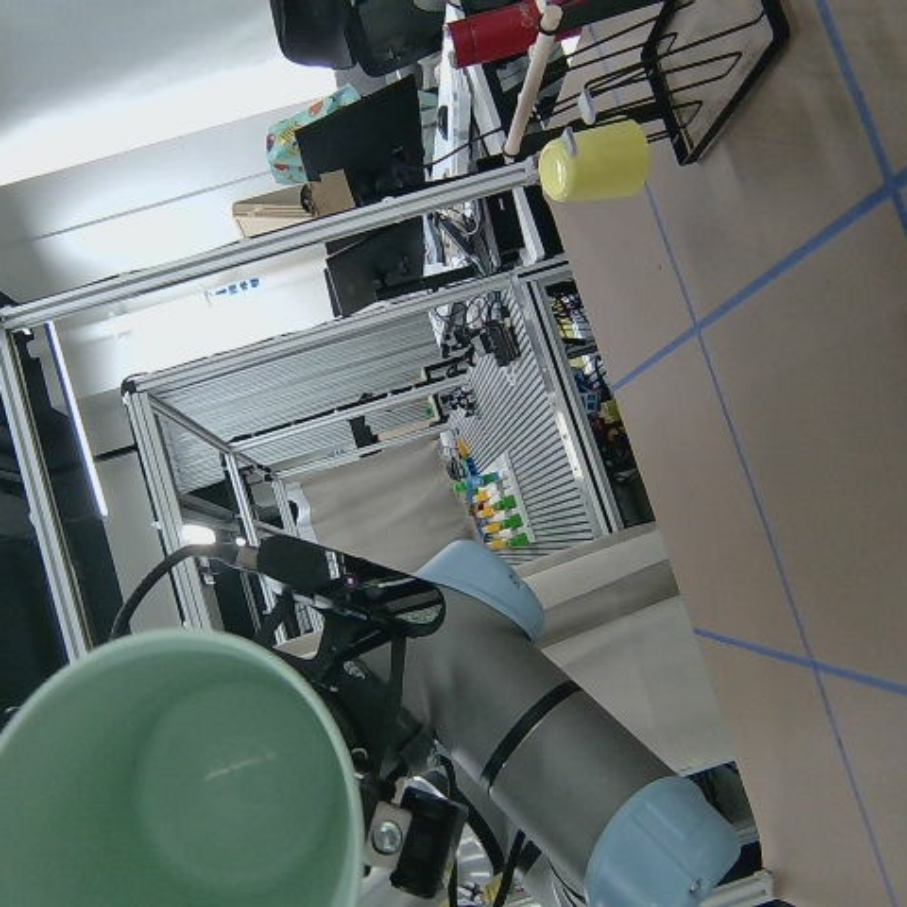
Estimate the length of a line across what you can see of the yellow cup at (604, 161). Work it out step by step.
Actual size ≈ 10.3 cm
Opposite edges: (538, 172), (648, 154)
Apparent size = √((648 - 538)² + (172 - 154)²) = 111 px
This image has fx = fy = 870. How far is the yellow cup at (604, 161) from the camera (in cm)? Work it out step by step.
Distance = focal length · actual size / apparent size = 870 · 10.3 / 111 = 80.7 cm
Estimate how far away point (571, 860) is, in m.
0.420
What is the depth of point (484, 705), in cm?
45.8
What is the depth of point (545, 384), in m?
2.042
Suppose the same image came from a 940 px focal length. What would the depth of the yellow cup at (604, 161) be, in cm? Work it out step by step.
Distance = focal length · actual size / apparent size = 940 · 10.3 / 111 = 87.2 cm
